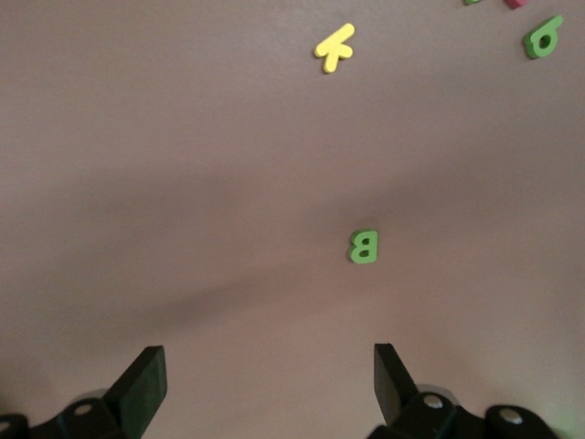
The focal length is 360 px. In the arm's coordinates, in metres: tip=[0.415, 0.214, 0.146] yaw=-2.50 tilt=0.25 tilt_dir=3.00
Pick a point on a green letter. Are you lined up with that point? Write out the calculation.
Green letter: pixel (364, 240)
Where the gripper would land: (248, 240)
Gap right in the picture ~ 0.105 m
Gap up in the picture ~ -0.008 m
Picture right, in the arm's axes = (cos(yaw), sin(yaw)) = (cos(-2.50), sin(-2.50)) = (-0.801, -0.598)
Picture up, in the arm's axes = (-sin(yaw), cos(yaw)) = (0.598, -0.801)
Move = gap right * picture right + gap up * picture up = 0.105 * (-0.801, -0.598) + (-0.008) * (0.598, -0.801) = (-0.089, -0.056) m
Target = tip + move = (0.415, 0.214) + (-0.089, -0.056) = (0.326, 0.158) m
Length of the move = sqrt((-0.089)**2 + (-0.056)**2) = 0.105 m
Lined up (within 0.02 m)? 0.105 >= 0.02, so no
